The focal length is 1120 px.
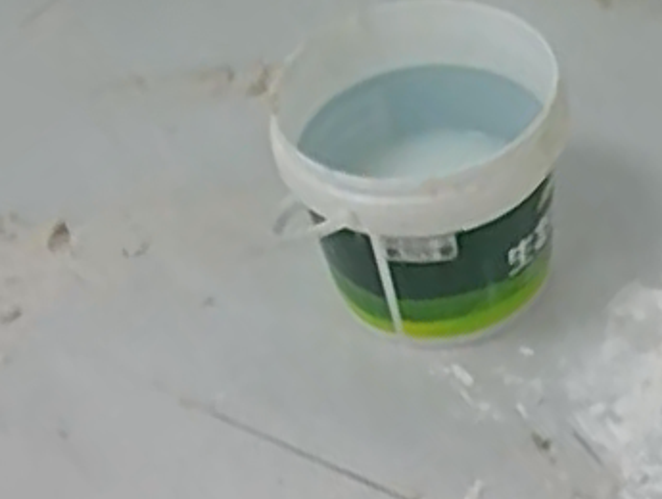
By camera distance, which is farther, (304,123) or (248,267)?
(248,267)

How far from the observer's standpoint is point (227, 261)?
952mm

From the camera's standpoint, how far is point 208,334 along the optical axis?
913 millimetres

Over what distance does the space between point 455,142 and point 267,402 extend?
0.245 meters

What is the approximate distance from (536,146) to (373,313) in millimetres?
184

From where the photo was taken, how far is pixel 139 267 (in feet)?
3.155

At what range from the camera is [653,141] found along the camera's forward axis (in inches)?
37.62

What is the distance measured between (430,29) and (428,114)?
0.217 feet

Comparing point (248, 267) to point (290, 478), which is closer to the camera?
point (290, 478)

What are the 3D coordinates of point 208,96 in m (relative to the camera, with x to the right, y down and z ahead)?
(-0.118, -0.149, 1.125)

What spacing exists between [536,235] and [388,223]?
0.412ft

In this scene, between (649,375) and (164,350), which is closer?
(649,375)

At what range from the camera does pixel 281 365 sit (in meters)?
0.877

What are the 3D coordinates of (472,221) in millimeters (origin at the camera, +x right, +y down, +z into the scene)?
(92, -18, 725)

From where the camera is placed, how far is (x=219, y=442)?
829mm

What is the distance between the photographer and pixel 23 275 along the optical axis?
989 mm

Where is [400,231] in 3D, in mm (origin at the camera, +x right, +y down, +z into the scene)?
(46, -12, 741)

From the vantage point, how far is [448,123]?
0.857 metres

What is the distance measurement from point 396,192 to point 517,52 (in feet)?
0.596

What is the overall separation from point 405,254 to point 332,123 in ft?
0.452

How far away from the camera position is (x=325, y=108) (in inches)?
32.95
